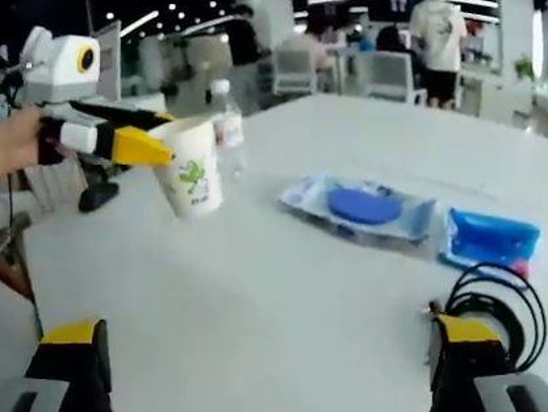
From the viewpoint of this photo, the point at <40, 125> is 18 cm away.
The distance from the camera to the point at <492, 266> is 23 cm.
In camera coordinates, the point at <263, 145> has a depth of 64 cm.
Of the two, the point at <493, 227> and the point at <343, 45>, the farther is the point at <343, 45>.
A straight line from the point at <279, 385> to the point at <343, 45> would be 369 cm long.
